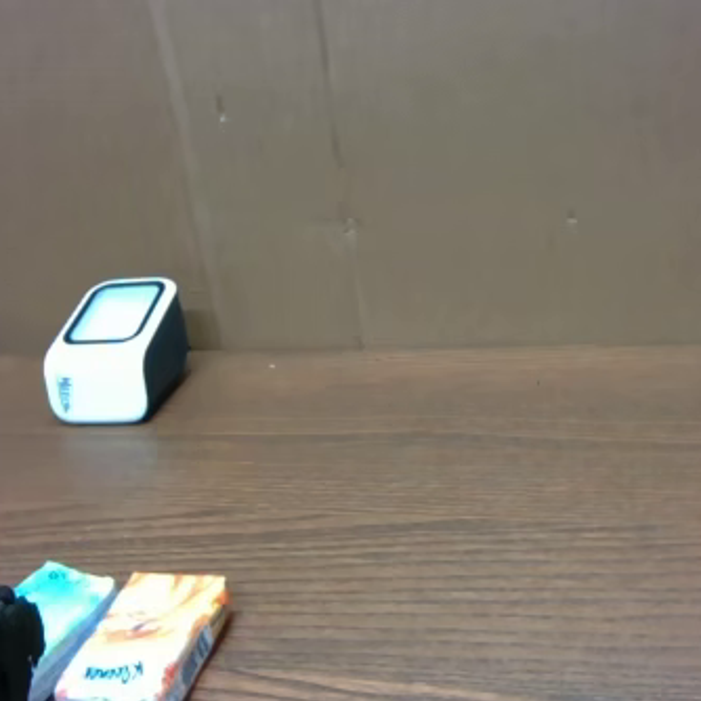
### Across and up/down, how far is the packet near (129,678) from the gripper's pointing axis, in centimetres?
left: 11 centimetres, down: 17 centimetres

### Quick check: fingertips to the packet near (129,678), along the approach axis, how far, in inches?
5 inches

